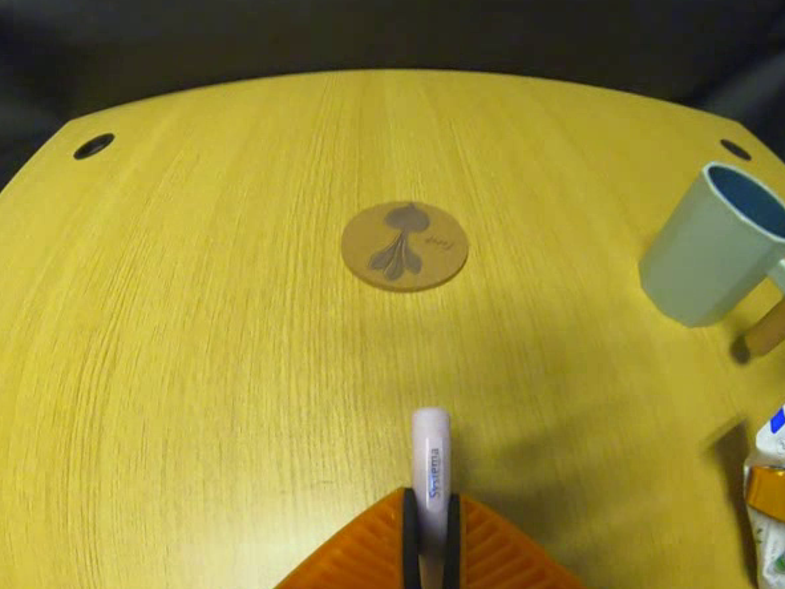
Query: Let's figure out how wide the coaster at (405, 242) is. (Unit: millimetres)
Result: That'd be about 86 mm.
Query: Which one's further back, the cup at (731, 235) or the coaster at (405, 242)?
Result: The coaster lies farther out.
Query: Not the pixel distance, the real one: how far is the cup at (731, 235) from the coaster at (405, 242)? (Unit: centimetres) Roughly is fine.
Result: ~21 cm
